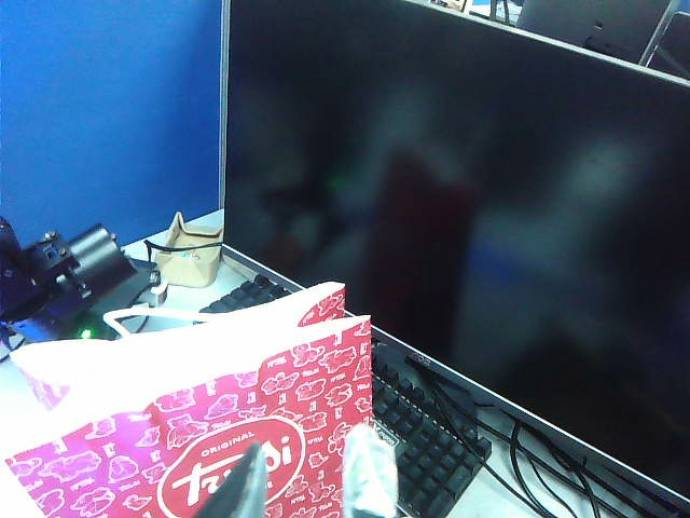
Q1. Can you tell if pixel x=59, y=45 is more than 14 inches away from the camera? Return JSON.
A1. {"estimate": true}

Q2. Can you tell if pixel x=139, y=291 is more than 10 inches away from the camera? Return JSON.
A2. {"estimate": true}

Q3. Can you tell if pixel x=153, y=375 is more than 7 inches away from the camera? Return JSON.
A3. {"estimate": true}

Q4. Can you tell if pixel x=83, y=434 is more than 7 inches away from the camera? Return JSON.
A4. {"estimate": true}

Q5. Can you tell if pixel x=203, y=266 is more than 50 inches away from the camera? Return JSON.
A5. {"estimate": false}

